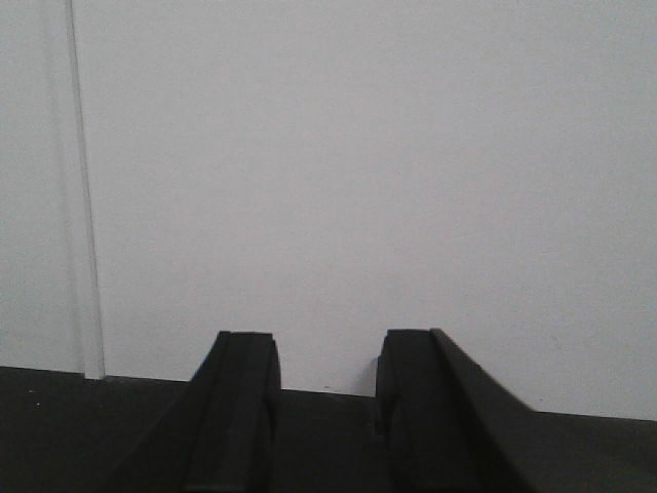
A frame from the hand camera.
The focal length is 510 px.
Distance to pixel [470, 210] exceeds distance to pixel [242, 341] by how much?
Approximately 572 mm.
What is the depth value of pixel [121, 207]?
Approximately 728 mm.
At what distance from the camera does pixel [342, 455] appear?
Approximately 636 mm.
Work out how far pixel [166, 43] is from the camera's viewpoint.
Approximately 670 mm.
